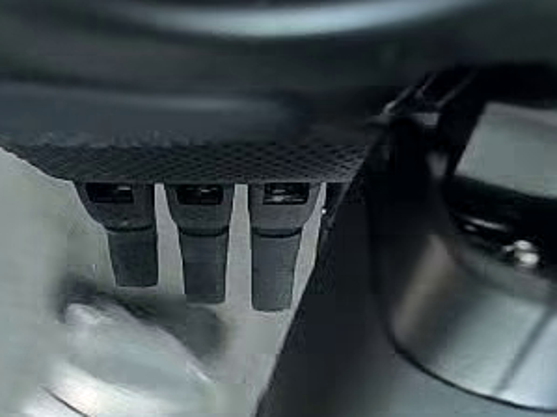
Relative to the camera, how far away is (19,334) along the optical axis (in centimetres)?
57.5

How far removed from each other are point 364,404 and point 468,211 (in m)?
0.022

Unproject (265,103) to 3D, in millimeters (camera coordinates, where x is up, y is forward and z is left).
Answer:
(10, 55, 1)

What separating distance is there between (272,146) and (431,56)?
0.153 ft

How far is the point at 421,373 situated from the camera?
54 mm

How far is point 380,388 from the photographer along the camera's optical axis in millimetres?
56

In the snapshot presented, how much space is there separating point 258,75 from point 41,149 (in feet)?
0.185

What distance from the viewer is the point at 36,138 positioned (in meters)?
0.064

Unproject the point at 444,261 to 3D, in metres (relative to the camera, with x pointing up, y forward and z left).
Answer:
(-0.005, 0.051, -0.015)

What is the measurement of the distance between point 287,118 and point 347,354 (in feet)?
0.081

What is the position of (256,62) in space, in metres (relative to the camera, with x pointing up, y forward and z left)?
(0.012, 0.049, 0.002)

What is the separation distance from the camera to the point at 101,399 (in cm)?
28.3

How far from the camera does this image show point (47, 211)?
0.585 meters

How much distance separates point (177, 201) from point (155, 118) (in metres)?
0.094

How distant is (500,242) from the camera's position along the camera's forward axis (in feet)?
0.177

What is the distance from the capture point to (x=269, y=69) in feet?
0.164

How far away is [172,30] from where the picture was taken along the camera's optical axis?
47 millimetres

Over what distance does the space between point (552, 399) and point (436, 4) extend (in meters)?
0.037
